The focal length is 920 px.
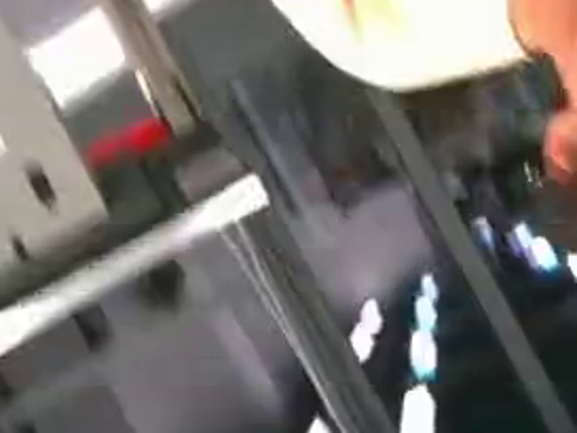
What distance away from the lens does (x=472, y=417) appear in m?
3.44

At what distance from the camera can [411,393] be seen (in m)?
3.50

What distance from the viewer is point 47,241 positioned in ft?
3.17

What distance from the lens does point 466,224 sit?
3.47m

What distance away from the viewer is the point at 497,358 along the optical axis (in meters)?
3.42

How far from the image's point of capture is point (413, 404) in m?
3.49

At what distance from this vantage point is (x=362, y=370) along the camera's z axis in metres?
3.55

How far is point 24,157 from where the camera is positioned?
0.98 m

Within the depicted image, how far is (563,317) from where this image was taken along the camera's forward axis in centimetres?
337.2
